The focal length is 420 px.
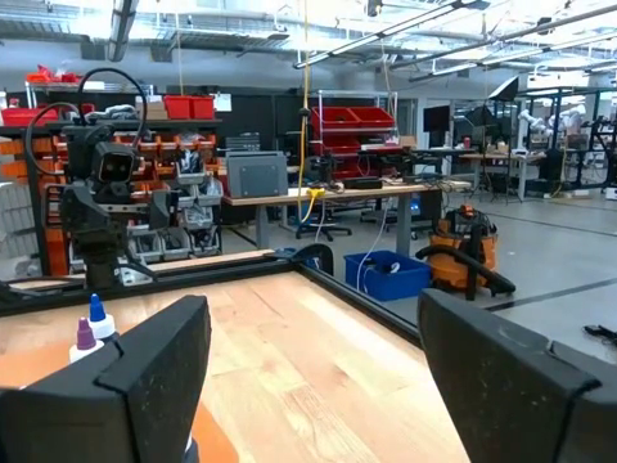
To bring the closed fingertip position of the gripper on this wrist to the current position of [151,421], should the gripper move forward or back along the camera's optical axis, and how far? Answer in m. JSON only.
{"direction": "back", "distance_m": 0.045}

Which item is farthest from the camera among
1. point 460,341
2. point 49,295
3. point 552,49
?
point 552,49

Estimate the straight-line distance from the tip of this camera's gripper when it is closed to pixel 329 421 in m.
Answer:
0.332

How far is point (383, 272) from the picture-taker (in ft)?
9.838

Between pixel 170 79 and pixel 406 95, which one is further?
pixel 406 95

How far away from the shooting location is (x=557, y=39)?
544.1 centimetres

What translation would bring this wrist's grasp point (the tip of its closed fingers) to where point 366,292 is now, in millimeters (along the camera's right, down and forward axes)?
(389, 397, 2749)

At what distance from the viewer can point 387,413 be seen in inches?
16.17

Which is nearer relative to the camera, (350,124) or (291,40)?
(350,124)

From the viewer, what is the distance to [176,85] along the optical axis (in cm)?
494.3

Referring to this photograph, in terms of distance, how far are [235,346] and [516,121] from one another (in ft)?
18.905

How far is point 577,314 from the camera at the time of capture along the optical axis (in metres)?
2.696

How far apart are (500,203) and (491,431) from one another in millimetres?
6027

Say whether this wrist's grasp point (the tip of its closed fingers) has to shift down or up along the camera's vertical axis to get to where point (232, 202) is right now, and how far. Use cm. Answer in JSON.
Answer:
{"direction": "up", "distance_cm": 17.9}

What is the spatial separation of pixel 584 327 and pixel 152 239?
8.394 feet

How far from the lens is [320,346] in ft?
1.769

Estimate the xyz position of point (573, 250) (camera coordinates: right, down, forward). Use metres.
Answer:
(2.443, 0.172, 3.992)

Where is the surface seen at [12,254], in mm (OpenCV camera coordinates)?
(-1826, 138, 2391)

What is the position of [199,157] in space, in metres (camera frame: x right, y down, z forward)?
(-0.590, -0.399, 2.192)

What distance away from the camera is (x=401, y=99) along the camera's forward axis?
5538 millimetres

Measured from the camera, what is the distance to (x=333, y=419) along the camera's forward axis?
40.0 centimetres

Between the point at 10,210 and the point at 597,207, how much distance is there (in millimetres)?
6305

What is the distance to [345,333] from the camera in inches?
22.66

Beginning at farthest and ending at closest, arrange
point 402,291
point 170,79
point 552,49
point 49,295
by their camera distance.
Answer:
point 552,49, point 170,79, point 402,291, point 49,295

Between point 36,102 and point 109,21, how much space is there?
2002 millimetres

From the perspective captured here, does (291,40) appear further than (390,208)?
Yes

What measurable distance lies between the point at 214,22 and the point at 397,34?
7.331 feet
